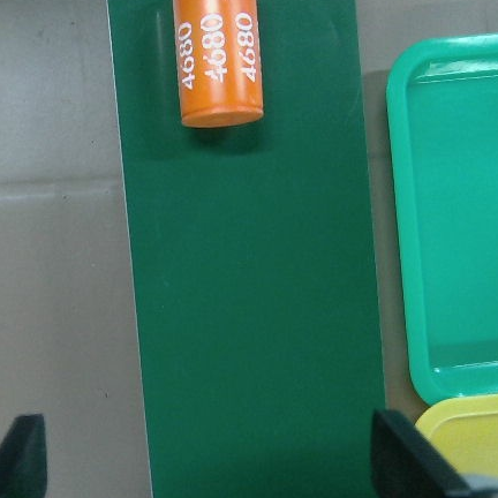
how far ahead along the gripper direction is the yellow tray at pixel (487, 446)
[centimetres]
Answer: 23.4 centimetres
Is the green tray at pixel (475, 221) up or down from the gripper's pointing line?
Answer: up
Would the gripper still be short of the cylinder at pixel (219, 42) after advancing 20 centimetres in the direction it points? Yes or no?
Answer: no
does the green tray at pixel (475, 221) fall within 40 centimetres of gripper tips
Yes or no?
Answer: yes
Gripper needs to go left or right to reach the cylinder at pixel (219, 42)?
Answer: right
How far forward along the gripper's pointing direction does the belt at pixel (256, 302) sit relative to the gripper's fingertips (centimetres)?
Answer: 16.2 centimetres
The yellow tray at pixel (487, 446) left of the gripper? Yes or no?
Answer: no
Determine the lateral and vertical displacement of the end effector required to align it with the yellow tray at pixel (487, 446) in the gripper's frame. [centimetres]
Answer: 23.2 centimetres to the right, 12.9 centimetres down
